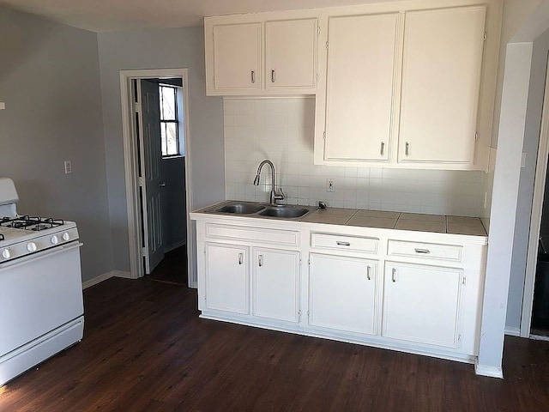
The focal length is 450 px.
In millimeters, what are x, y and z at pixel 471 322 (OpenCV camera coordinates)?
(1275, 753, 2906)

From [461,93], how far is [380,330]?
5.50 feet

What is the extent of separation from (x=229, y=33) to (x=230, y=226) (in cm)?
146

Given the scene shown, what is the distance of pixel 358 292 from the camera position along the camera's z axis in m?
3.13

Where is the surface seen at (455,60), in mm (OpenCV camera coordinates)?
(1174, -945, 2918)

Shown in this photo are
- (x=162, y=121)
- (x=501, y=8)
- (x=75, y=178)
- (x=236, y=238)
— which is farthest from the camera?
(x=162, y=121)

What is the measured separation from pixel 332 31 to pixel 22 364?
2.99m

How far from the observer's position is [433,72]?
298 centimetres

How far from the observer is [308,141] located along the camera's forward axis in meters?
3.72

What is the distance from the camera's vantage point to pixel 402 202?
3529 mm

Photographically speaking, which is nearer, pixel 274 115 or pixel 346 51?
pixel 346 51

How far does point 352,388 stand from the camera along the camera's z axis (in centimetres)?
270

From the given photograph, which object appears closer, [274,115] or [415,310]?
[415,310]

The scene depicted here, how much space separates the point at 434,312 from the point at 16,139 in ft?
11.0

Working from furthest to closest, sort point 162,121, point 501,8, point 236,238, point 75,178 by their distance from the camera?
1. point 162,121
2. point 75,178
3. point 236,238
4. point 501,8

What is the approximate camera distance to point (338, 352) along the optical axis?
123 inches

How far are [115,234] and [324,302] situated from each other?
241 centimetres

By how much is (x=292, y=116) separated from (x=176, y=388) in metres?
2.24

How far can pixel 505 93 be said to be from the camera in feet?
8.26

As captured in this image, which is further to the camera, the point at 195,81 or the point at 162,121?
the point at 162,121

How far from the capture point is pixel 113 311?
12.5ft

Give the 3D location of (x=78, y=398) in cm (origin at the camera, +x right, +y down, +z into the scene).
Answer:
(-113, 111, 259)

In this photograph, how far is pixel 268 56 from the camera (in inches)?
132
